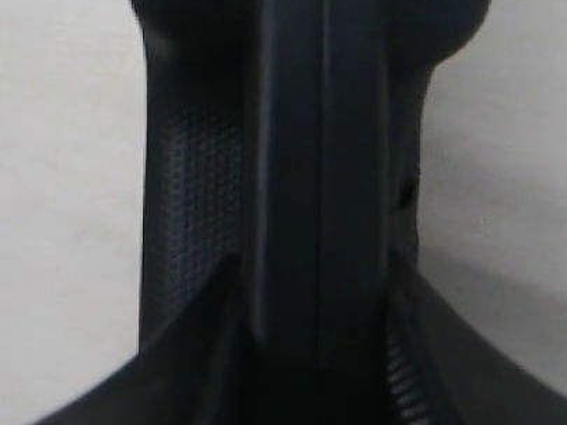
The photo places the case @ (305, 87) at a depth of 10 centimetres.
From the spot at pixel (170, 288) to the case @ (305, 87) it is 5 centimetres.
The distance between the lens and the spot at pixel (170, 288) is 13 centimetres.
